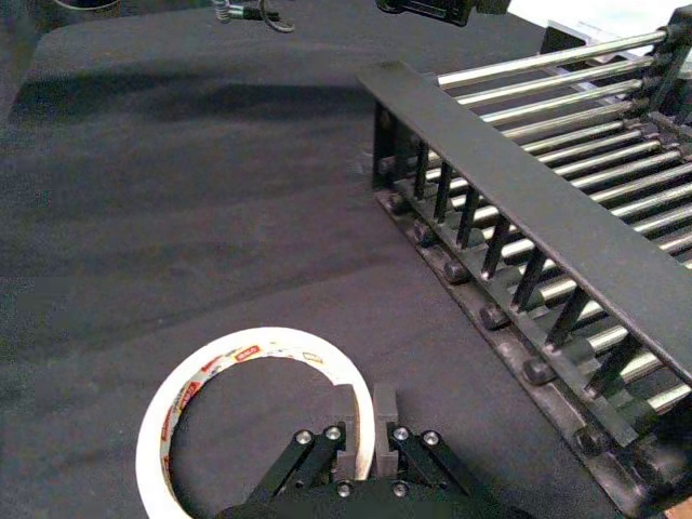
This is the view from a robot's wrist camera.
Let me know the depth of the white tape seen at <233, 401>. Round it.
7 in.
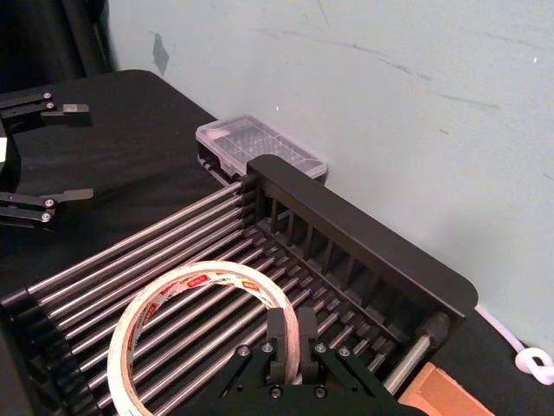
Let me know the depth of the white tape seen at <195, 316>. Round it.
11 in.
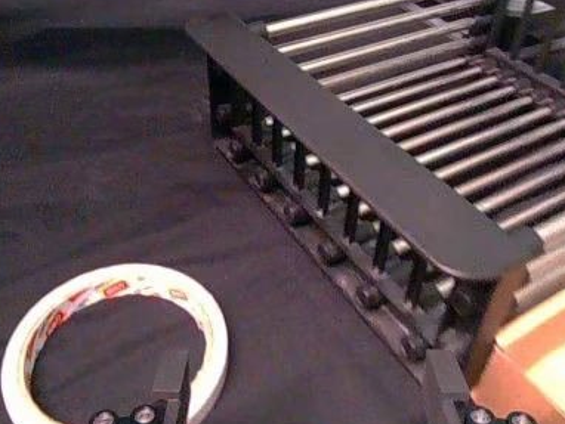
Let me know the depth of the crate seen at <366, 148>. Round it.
9 in.
